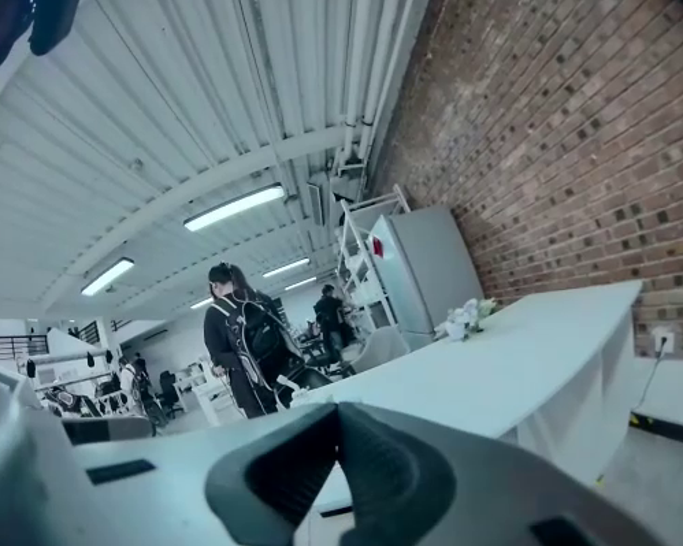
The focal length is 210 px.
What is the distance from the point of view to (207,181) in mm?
1981

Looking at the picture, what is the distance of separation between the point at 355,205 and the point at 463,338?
1655mm

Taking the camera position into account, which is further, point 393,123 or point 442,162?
point 393,123

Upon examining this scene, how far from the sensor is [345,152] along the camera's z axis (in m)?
2.138

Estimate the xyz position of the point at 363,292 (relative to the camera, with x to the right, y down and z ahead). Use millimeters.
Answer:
(282, 245, 2639)

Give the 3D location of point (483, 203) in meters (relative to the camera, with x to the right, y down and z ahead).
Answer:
(0.946, -0.489, 1.222)

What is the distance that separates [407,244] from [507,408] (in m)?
1.196

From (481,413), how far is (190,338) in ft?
17.817

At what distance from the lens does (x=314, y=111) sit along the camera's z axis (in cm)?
191.8

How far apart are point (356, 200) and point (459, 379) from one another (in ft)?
10.132

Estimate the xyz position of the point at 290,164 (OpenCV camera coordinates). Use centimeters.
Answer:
(-65.1, -142.7, 255.9)

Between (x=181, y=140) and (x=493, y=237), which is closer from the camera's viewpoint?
(x=493, y=237)

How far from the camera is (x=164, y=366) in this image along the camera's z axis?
374.8 centimetres

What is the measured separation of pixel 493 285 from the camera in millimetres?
1332

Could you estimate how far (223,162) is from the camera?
2035mm

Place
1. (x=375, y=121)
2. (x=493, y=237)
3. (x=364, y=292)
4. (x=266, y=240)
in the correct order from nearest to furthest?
(x=493, y=237) < (x=375, y=121) < (x=364, y=292) < (x=266, y=240)

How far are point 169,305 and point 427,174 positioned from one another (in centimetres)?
570.0

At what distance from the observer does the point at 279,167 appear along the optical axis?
217.2 centimetres

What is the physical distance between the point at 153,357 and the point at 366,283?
5.439 metres

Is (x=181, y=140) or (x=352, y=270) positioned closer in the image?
(x=181, y=140)

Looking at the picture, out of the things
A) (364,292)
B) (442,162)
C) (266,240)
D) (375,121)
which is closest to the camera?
(442,162)

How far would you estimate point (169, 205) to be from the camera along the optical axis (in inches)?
75.85

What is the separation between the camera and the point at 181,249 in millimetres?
3114
